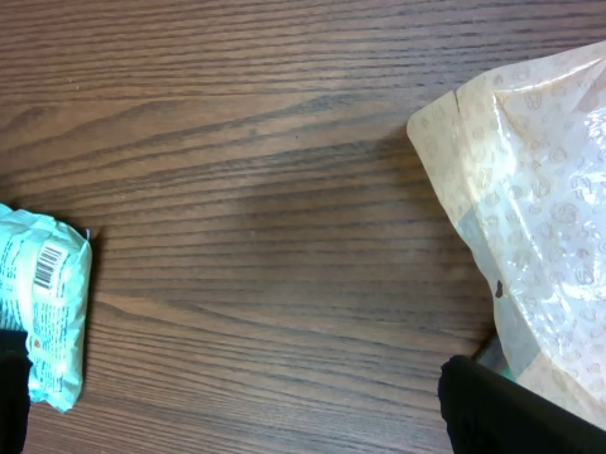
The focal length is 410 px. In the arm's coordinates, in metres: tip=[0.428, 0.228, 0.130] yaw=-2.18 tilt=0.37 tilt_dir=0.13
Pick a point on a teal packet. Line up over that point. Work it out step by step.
Teal packet: pixel (34, 252)
Spot straight below the gripper: (308, 251)
Error right in the picture ~ -0.160 m
Error up in the picture ~ -0.006 m
Picture right, in the arm's axes = (cos(yaw), sin(yaw)) = (cos(-2.18), sin(-2.18)) = (-0.572, -0.820)
Picture up, in the arm's axes = (-sin(yaw), cos(yaw)) = (0.820, -0.572)
Move = error right * picture right + error up * picture up = -0.160 * (-0.572, -0.820) + (-0.006) * (0.820, -0.572) = (0.087, 0.135) m
Goal = tip + move = (0.428, 0.228) + (0.087, 0.135) = (0.515, 0.363) m
Length of the move = sqrt(0.087**2 + 0.135**2) = 0.161 m
Lined up before the move (within 0.02 m)? 0.161 >= 0.02, so no
